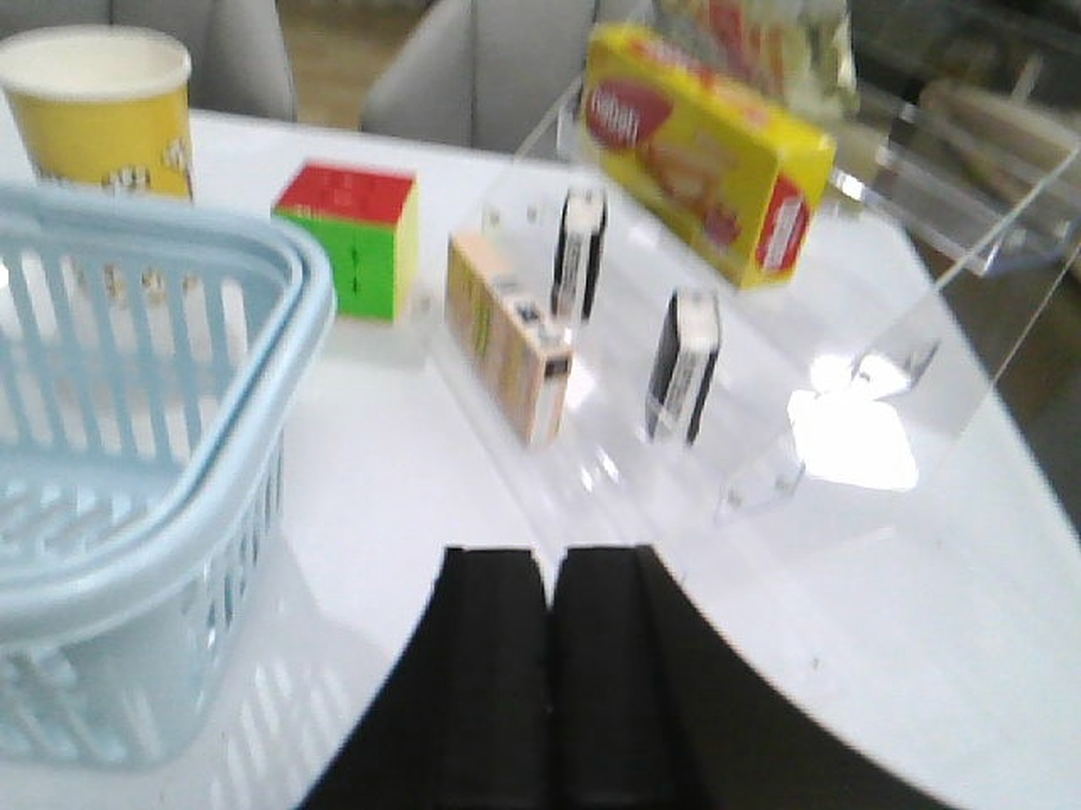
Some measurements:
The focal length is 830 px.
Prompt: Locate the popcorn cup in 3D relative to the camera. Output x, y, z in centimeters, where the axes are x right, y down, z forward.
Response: (-26.3, -17.4, 50.1)

